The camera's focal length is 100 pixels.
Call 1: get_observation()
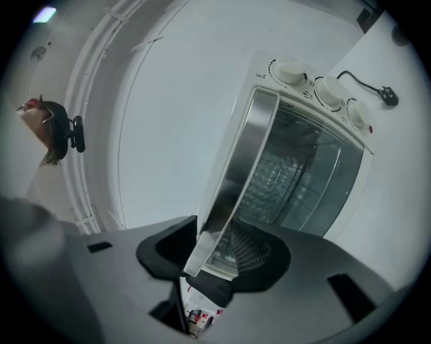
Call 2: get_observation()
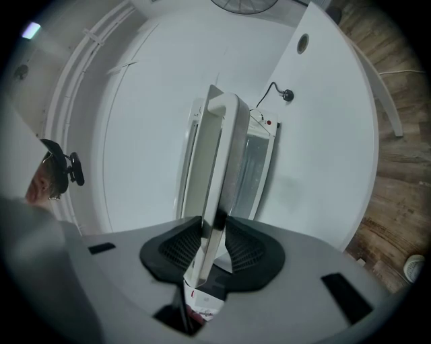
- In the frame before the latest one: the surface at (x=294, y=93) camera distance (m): 0.08
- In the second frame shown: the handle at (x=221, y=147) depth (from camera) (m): 0.10
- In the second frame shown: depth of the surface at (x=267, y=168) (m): 0.26
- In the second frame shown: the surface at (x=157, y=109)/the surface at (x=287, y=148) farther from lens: surface at (x=157, y=109)
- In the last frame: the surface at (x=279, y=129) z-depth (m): 0.26
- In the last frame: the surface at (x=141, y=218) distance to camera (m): 0.79
